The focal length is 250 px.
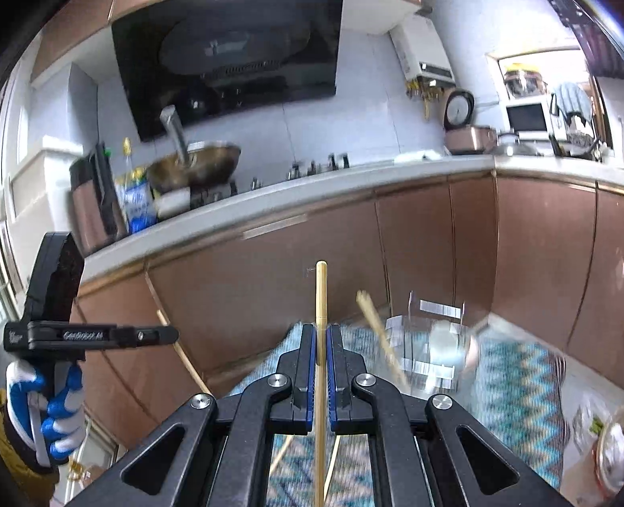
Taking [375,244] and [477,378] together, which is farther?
[375,244]

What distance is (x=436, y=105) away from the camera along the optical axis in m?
1.204

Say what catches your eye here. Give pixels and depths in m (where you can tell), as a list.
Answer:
- clear plastic utensil holder (430, 343)
- white counter (275, 199): 0.513 m
- chopstick (379, 336): 0.308 m
- wok (195, 168): 0.589 m

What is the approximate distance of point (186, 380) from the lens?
21.24 inches

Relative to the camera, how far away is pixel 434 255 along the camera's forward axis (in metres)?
0.710

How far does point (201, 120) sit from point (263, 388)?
3.648 feet

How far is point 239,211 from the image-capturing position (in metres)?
0.495

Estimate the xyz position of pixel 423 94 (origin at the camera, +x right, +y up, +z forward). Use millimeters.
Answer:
(646, 960, 1131)

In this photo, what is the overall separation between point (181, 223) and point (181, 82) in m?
0.663

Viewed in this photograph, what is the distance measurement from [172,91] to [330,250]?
860 mm

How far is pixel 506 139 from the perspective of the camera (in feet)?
2.338

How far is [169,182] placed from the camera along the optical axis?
0.605 metres

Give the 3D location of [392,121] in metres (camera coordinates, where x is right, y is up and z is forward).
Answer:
(0.431, 0.732, 1.162)

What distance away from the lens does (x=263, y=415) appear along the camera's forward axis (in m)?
0.060

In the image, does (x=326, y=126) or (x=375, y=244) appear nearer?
(x=375, y=244)

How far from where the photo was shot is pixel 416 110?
1185mm

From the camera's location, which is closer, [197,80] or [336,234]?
[336,234]

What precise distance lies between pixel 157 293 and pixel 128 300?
0.282ft
